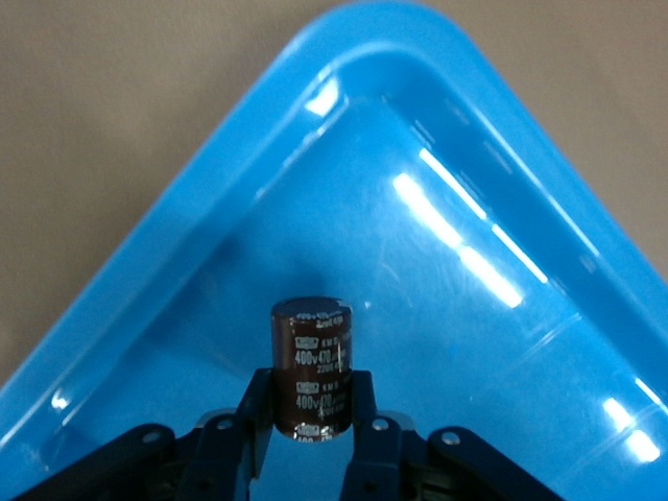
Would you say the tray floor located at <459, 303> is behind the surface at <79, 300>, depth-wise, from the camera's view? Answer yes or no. Yes
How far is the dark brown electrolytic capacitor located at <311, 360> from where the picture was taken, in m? 0.131 metres or so.
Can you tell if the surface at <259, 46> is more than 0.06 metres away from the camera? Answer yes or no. Yes
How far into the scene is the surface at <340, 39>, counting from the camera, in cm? It's 11.1 centimetres away.
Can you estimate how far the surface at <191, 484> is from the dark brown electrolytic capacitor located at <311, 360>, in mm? My estimate is 53 millimetres.
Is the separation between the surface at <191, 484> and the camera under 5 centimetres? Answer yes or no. No
